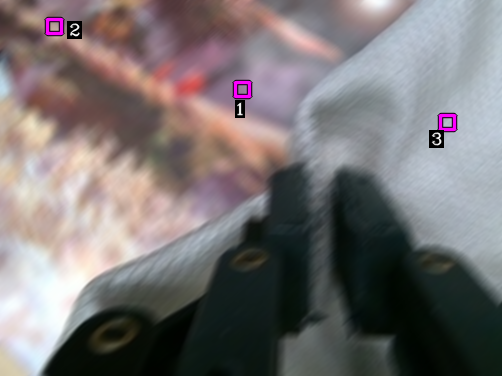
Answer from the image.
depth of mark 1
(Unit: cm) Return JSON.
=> {"answer_cm": 12.8}
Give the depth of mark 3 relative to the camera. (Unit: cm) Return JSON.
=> {"answer_cm": 9.7}
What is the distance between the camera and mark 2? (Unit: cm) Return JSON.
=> {"answer_cm": 14.9}
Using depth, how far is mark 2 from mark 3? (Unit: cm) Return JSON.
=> {"answer_cm": 14.0}
